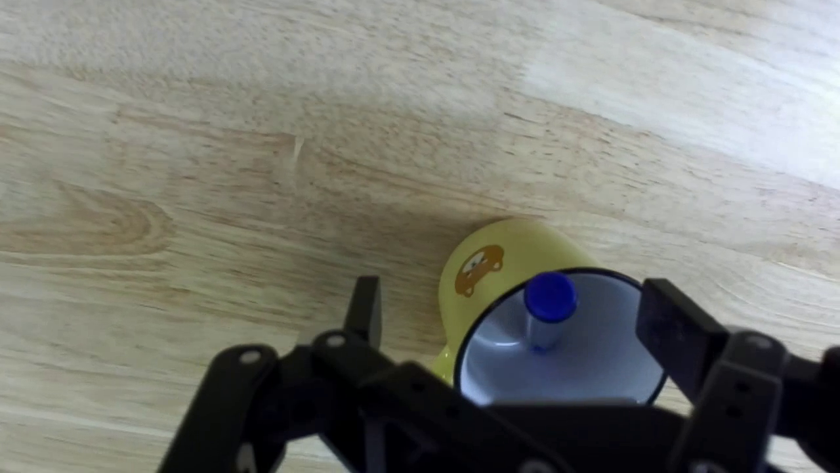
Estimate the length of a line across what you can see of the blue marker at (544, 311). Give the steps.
Physical span ≈ 1.7 cm
Edge pixels: (528, 312), (574, 310)
Span in pixels = √((574 − 528)² + (312 − 310)²) = 46 px
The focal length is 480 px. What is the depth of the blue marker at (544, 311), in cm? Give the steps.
Distance = focal length × physical span ÷ span in pixels = 480 × 1.7 ÷ 46 = 17.7 cm
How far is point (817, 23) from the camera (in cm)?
25.3
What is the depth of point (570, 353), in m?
0.260
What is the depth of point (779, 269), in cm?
30.5
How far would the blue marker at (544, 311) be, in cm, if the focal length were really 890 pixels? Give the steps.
Distance = focal length × physical span ÷ span in pixels = 890 × 1.7 ÷ 46 = 32.9 cm
